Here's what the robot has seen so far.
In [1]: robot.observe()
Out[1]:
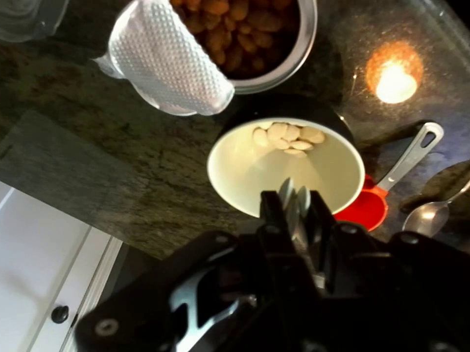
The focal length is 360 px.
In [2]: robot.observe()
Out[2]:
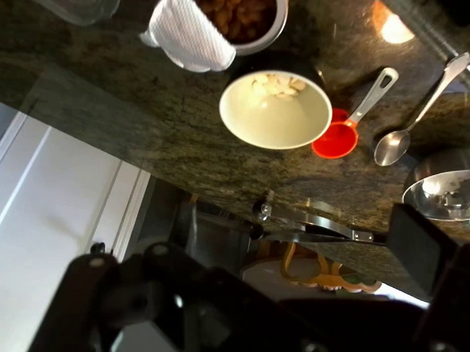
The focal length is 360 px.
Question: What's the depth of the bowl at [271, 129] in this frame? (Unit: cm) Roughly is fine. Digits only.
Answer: 42

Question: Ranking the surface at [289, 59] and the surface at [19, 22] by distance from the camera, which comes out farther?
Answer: surface at [19, 22]

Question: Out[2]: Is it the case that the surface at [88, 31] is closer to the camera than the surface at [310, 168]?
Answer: yes

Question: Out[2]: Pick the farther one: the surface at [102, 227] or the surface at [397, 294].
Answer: surface at [102, 227]

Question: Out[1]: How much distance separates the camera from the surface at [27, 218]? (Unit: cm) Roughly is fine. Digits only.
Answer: 155

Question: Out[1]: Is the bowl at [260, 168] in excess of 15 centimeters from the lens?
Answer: yes

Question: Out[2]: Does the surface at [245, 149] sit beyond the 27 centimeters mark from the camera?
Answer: yes

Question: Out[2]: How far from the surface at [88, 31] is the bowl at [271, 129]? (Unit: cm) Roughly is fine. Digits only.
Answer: 23

